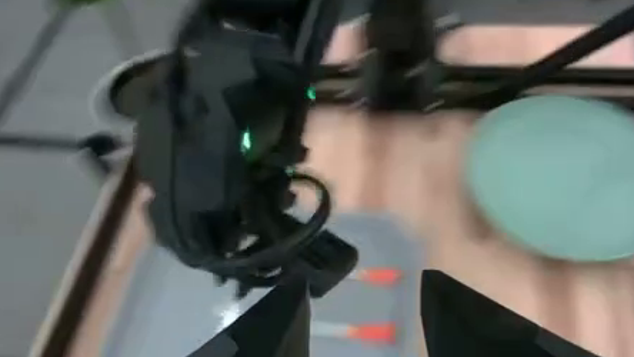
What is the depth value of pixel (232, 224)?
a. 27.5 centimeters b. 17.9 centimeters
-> a
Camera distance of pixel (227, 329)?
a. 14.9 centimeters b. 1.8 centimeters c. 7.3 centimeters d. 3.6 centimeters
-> c
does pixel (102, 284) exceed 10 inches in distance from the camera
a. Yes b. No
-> a
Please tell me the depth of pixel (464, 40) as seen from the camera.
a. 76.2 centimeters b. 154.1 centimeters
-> a
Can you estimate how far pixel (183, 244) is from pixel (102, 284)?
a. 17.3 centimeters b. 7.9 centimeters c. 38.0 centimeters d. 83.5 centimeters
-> c
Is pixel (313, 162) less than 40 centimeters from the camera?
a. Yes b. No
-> b
